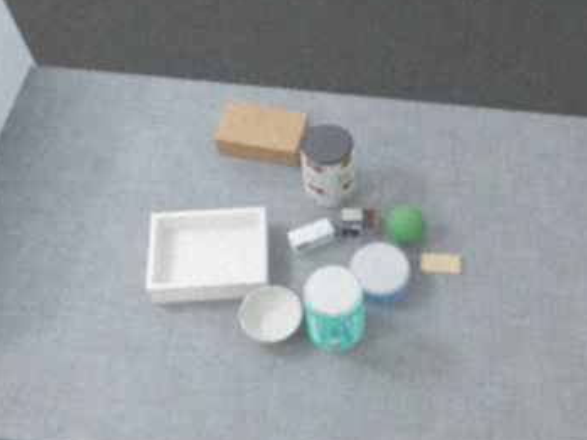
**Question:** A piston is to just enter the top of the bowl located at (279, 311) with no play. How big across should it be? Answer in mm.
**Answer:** 79 millimetres

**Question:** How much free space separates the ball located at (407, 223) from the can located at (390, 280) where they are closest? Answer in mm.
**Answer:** 12 millimetres

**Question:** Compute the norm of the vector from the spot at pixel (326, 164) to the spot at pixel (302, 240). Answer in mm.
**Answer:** 115 millimetres

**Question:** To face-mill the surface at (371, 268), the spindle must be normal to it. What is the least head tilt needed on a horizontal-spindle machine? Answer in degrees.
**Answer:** 90°

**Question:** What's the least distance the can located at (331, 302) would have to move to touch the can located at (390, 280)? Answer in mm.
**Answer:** 17 millimetres

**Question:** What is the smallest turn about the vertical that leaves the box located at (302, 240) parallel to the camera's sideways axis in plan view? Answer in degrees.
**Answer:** 23°

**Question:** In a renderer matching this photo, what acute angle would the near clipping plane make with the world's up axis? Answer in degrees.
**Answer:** 56°

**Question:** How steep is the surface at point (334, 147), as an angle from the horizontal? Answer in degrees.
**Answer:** 0°

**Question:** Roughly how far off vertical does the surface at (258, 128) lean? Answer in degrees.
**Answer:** 90°

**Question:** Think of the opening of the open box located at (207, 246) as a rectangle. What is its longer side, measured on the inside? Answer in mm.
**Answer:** 147 millimetres

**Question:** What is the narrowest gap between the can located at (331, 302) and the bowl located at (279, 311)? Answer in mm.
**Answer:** 9 millimetres

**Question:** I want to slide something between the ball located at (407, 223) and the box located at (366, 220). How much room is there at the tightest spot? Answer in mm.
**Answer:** 15 millimetres

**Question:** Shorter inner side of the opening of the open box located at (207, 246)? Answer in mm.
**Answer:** 109 millimetres

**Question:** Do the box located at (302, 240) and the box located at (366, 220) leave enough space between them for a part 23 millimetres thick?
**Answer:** No

